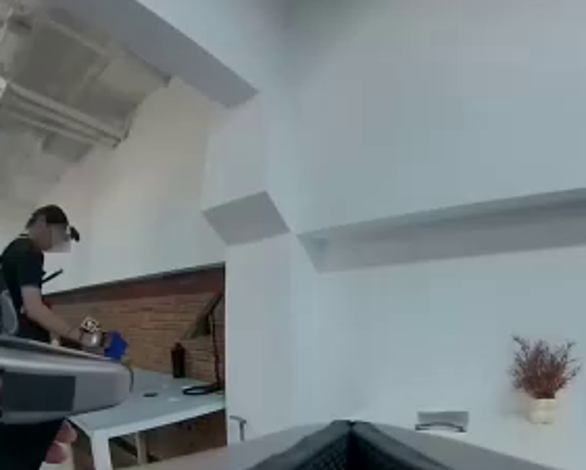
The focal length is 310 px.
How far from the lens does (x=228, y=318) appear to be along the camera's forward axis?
4.652 ft

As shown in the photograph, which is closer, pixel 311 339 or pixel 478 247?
pixel 478 247

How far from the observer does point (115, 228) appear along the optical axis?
8.062 ft

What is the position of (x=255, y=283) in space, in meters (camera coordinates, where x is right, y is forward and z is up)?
(-0.163, 1.355, -0.203)

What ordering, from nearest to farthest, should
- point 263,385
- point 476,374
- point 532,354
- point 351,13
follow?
1. point 532,354
2. point 476,374
3. point 263,385
4. point 351,13

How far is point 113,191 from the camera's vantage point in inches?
104.27

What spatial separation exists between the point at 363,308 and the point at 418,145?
66.4 centimetres

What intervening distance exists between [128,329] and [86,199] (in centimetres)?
154.3

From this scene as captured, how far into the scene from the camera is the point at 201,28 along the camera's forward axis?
1.183m

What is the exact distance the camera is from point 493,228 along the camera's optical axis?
38.12 inches

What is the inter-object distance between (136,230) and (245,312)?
1.295 m

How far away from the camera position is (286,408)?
3.698ft

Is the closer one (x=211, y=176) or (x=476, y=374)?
(x=476, y=374)

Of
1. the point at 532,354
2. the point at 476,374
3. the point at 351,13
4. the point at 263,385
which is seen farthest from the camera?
the point at 351,13

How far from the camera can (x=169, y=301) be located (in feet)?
6.716

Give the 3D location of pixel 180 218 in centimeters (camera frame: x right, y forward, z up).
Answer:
(-67.1, 189.5, 10.3)

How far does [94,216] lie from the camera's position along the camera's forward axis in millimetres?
2822

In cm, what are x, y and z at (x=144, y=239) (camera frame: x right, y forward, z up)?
(-100.2, 211.7, -1.7)

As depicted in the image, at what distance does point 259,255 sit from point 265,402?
0.609 metres

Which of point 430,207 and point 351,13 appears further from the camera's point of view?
point 351,13

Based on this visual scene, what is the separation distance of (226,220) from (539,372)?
1323mm

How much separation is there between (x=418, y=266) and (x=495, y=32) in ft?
3.202

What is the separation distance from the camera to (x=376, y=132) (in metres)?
1.172
